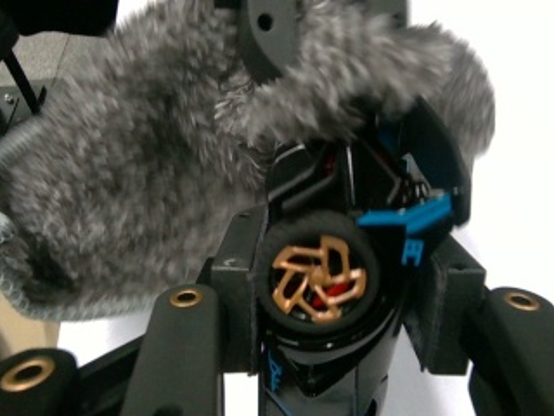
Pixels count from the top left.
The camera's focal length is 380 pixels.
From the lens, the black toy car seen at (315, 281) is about 7.6 cm away.
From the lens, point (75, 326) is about 18.7 cm away.
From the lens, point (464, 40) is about 32.2 cm away.
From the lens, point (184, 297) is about 6.7 cm away.
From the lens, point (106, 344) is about 18.2 cm away.
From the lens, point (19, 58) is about 138.7 cm away.
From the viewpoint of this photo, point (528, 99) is 28.0 cm away.
